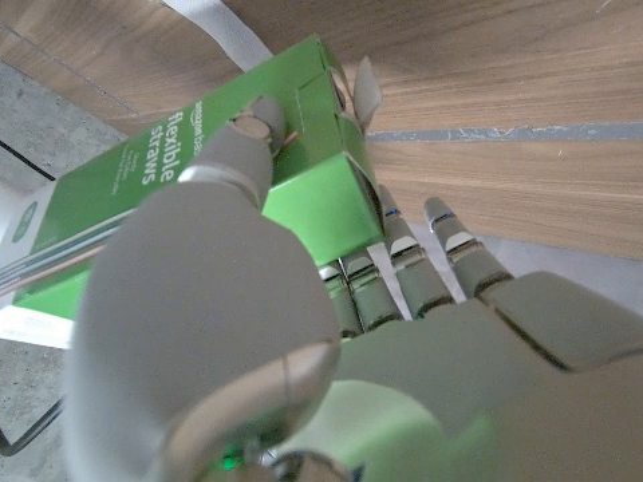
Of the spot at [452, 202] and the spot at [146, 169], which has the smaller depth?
The spot at [146, 169]
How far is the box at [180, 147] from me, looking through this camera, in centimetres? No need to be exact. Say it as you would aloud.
Fifteen centimetres
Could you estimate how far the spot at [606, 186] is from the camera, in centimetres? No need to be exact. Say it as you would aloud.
Twenty-seven centimetres
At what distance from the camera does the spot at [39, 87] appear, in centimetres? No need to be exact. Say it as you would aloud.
Sixty-nine centimetres
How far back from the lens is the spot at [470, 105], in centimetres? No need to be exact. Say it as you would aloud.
Twenty-five centimetres
